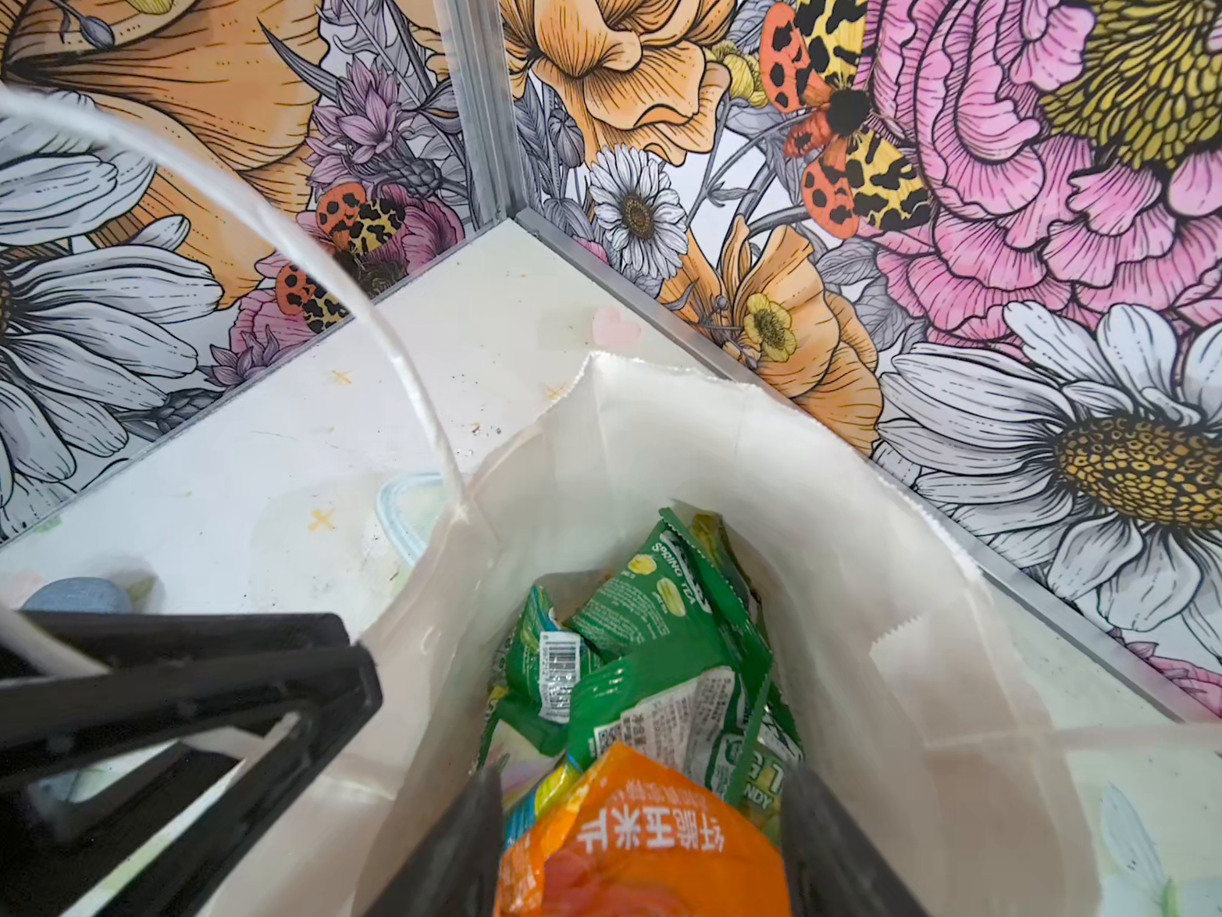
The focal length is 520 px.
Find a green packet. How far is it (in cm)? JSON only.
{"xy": [545, 665], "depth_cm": 20.1}
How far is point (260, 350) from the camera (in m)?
0.524
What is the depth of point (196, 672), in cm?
9.4
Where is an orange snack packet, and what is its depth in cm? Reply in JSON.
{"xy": [644, 857], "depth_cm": 13.0}
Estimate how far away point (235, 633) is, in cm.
11.8
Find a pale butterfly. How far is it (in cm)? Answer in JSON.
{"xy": [1149, 906], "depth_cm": 34.1}
